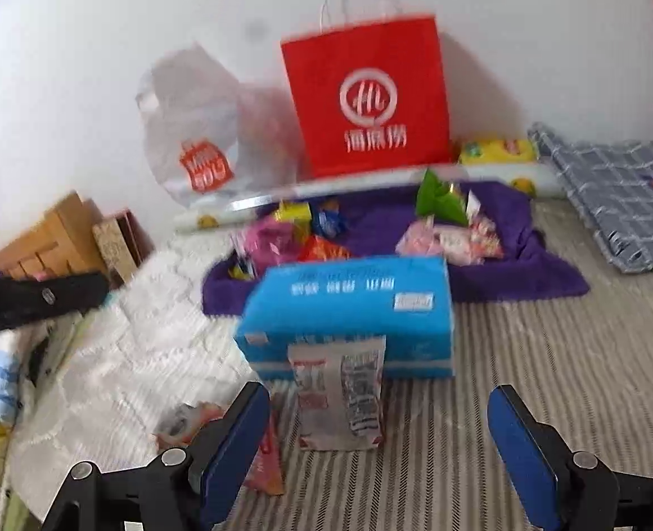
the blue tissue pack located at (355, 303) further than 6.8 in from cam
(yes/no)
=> Yes
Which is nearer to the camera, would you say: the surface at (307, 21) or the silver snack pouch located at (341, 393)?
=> The silver snack pouch located at (341, 393)
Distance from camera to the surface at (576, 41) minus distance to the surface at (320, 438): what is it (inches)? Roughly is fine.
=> 7 in
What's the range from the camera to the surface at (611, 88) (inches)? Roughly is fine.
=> 16 in
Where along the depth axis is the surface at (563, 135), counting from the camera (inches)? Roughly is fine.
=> 20 in
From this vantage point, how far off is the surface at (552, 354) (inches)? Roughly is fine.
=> 9 in
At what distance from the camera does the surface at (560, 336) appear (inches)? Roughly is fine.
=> 9 in
